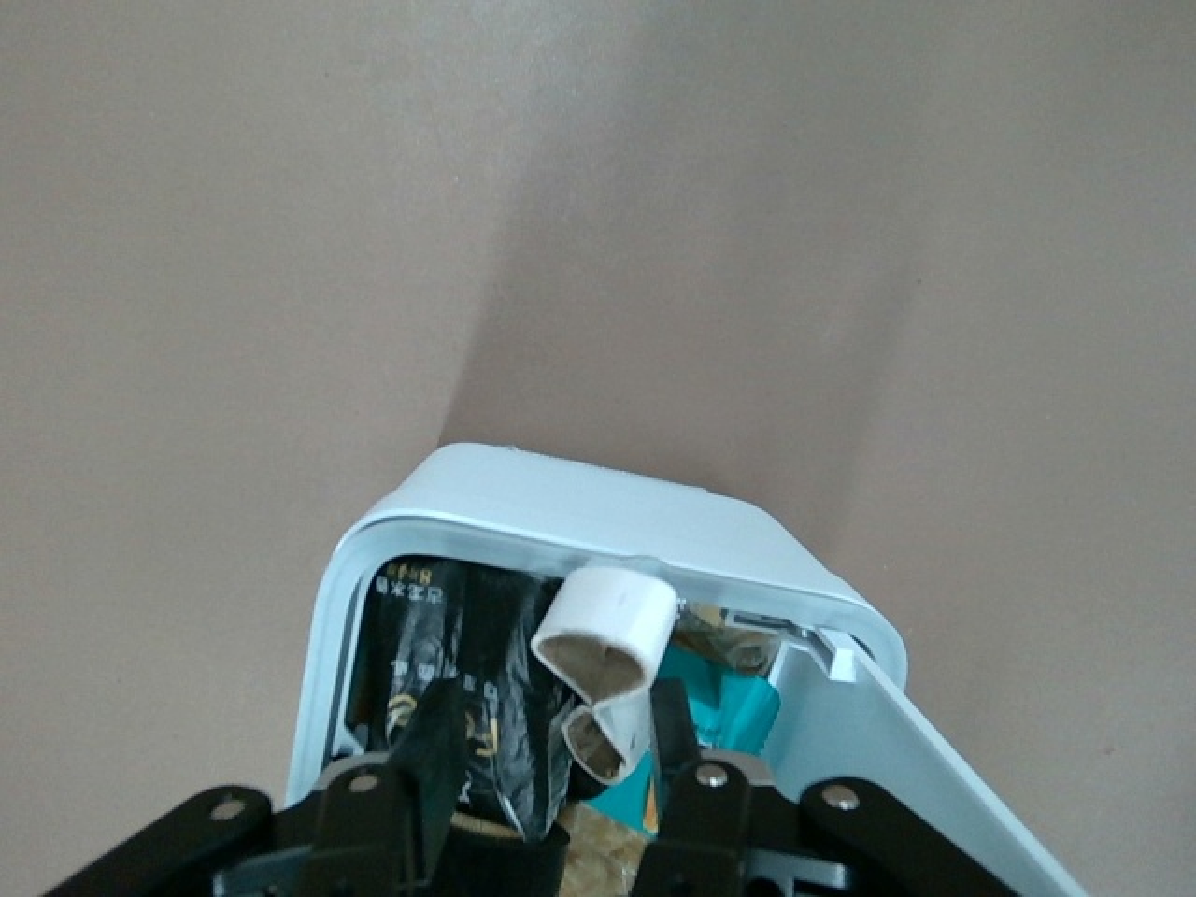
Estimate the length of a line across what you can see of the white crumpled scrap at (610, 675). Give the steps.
True size: about 2.5 cm
Endpoints: (540, 661), (652, 684)
Apparent size = sqrt((652 - 540)^2 + (684 - 661)^2) = 114 px
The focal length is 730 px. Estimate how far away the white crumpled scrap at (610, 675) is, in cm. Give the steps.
Distance from the camera = focal length * true size / apparent size = 730 * 2.5 / 114 = 16.0 cm
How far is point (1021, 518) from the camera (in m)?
0.303
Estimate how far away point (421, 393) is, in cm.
27.9
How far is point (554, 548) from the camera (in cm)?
16.7
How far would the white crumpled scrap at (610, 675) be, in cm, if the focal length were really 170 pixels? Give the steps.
Distance from the camera = focal length * true size / apparent size = 170 * 2.5 / 114 = 3.7 cm
